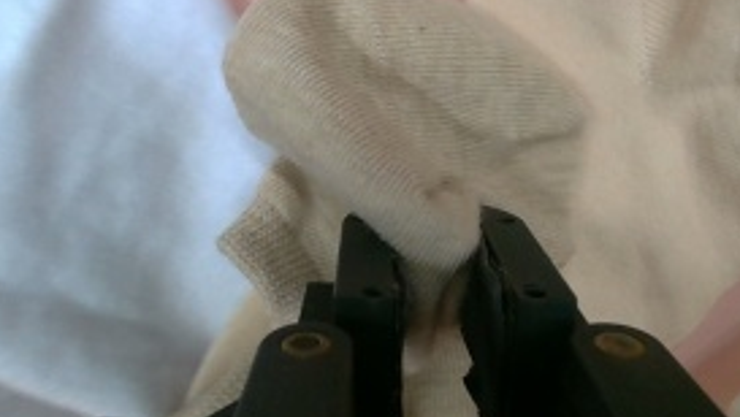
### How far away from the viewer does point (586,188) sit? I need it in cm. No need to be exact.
10 cm

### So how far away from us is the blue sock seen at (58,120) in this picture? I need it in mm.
101 mm

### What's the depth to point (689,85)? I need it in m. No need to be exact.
0.09 m

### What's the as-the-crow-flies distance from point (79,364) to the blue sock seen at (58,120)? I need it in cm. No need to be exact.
4 cm

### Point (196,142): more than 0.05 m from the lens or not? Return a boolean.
true

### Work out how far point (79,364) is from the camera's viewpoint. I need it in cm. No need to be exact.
10 cm

